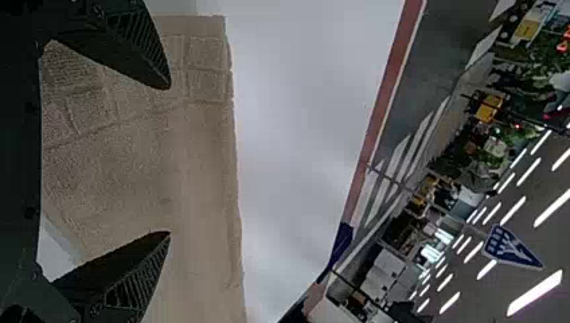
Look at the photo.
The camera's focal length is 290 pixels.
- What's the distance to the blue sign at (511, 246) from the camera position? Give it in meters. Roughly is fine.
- About 2.91 meters.
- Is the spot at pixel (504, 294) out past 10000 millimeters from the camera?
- No.
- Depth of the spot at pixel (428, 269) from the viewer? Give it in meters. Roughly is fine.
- About 8.51 meters.
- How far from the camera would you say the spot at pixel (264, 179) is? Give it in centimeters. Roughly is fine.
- About 41 centimeters.
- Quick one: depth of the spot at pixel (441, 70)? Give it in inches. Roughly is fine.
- About 171 inches.
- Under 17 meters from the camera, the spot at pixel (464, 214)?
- Yes.
